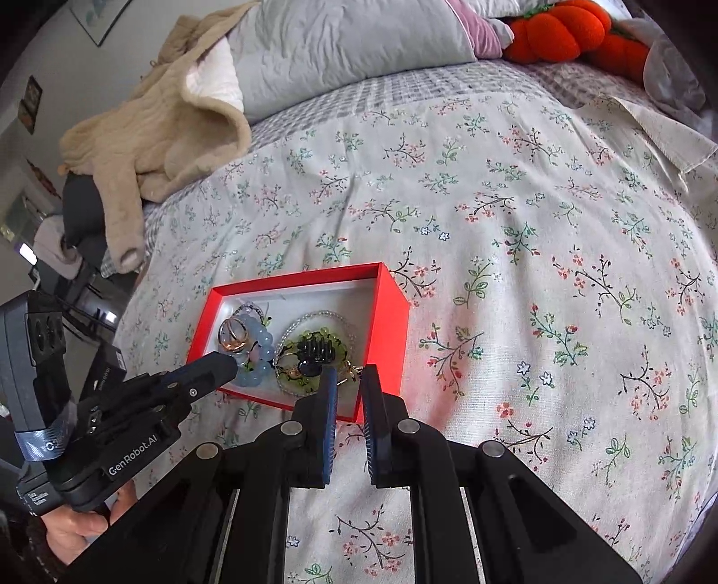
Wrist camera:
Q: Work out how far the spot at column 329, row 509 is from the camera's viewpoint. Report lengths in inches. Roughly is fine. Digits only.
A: 6
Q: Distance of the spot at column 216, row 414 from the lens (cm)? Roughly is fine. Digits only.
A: 24
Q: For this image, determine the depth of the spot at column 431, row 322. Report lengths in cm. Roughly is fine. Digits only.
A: 20
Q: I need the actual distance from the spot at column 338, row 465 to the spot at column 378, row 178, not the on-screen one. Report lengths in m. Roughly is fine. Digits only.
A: 0.31
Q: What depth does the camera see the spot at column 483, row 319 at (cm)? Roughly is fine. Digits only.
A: 18
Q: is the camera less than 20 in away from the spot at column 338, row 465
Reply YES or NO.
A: YES
